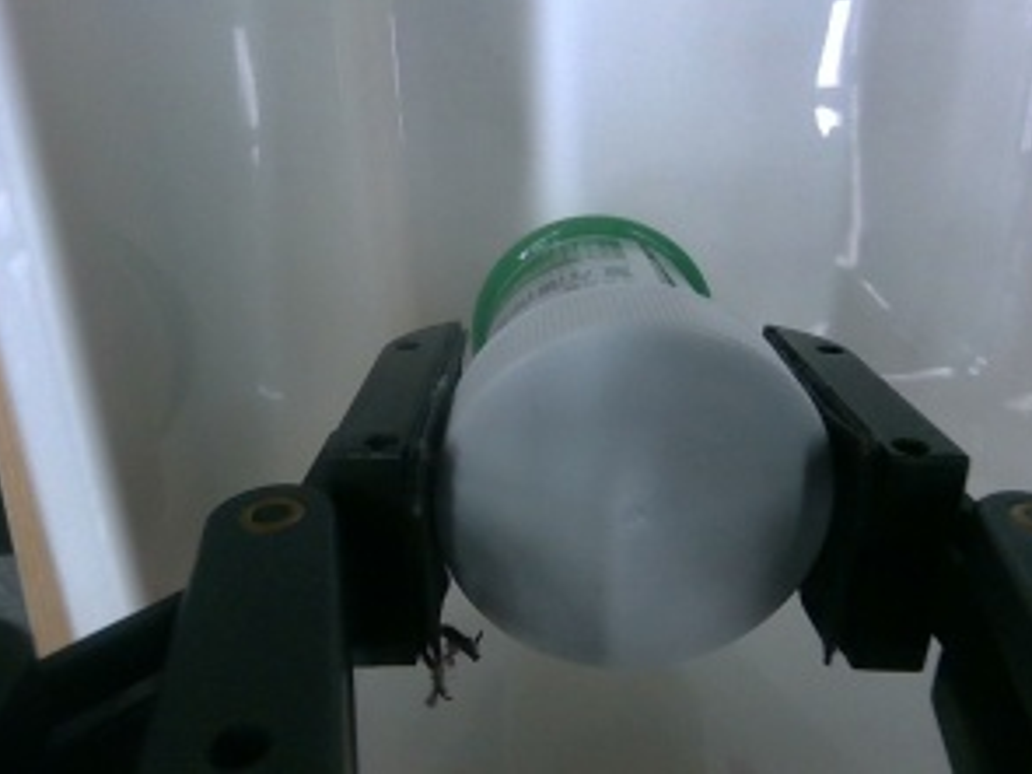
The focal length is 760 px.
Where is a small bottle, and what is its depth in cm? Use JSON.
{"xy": [634, 485], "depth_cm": 7.6}
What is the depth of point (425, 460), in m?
0.08
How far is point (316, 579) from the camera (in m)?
0.06
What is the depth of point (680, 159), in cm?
18.1
